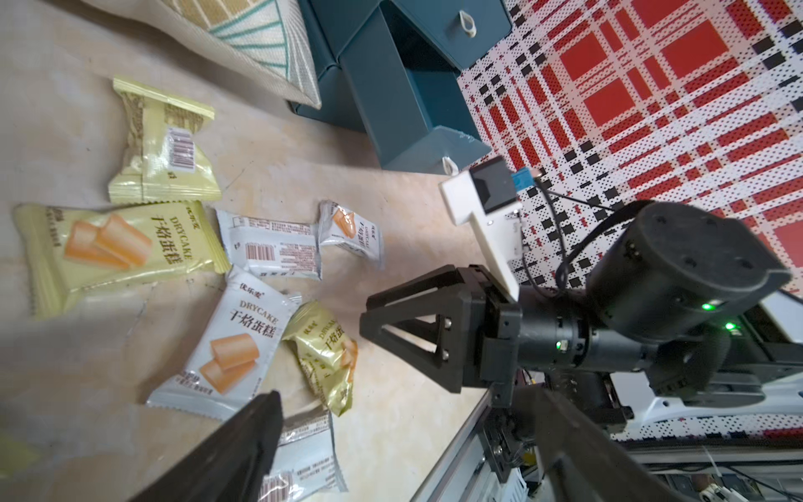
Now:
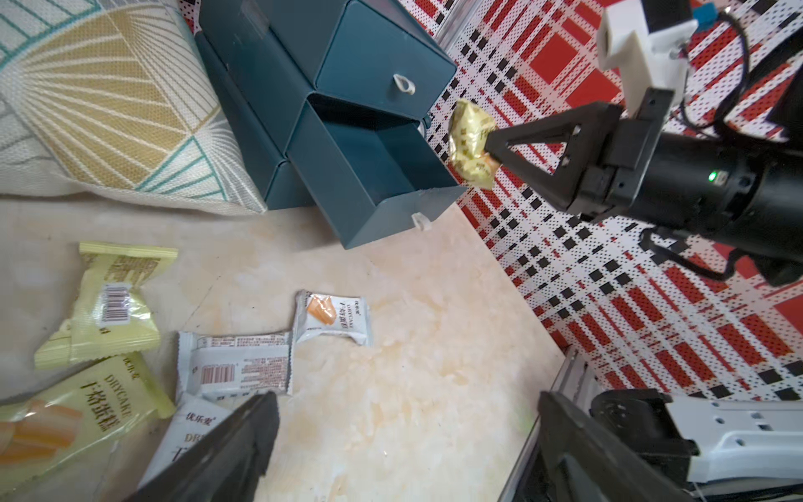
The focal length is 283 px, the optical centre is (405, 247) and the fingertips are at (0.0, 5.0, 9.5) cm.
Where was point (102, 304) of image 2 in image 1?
[168, 147]
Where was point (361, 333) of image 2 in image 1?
[374, 255]
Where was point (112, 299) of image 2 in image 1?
[178, 144]
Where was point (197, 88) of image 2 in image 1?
out of view
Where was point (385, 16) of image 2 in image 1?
out of view
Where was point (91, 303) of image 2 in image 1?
[158, 144]
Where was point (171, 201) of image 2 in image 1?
[237, 59]
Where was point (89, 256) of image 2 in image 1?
[132, 95]
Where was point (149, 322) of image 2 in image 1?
[211, 176]
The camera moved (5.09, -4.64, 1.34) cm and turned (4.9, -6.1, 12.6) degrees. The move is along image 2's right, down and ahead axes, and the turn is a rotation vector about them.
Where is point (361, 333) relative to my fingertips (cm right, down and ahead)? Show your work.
Same point in image 1: (374, 255)
Lens distortion: small, but non-square pixels can throw off triangulation
Depth ≈ 29.6 cm
Right of the camera ≈ -4.6 cm
Down from the camera ≈ 8.4 cm
From the fingertips = (right, down, depth) - fingertips = (-4.6, 8.4, 29.6) - (0.0, 5.0, 9.5) = (-4.6, 3.4, 20.1) cm
Between the fingers? no
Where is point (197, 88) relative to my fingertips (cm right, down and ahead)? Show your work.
Same point in image 1: out of view, so can't triangulate
Depth ≈ 21.2 cm
Right of the camera ≈ -15.7 cm
Down from the camera ≈ -11.2 cm
From the fingertips = (right, down, depth) - fingertips = (-15.7, -11.2, 21.2) - (0.0, 5.0, 9.5) = (-15.7, -16.2, 11.7) cm
Between the fingers? no
